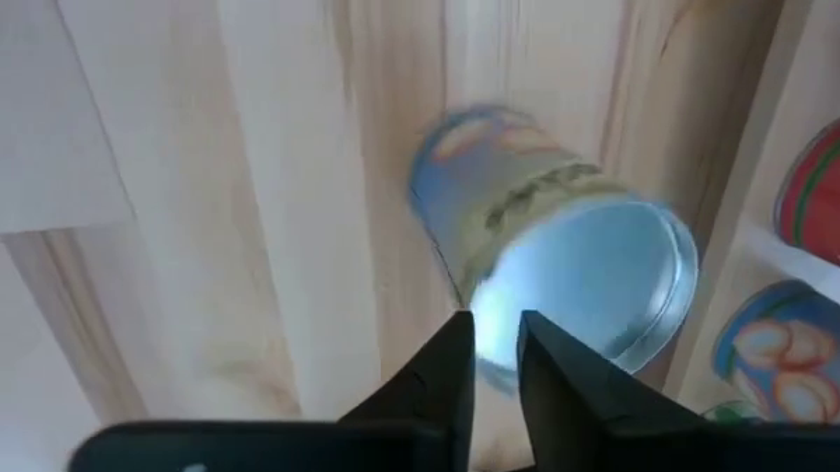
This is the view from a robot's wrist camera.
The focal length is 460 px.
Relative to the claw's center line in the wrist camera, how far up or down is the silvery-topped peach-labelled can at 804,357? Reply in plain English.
5.3 centimetres down relative to the gripper axis.
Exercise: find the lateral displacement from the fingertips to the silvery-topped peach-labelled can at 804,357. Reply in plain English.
It comes to 14.1 centimetres right.
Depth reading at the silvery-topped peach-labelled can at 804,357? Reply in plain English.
Maybe 19.2 centimetres.
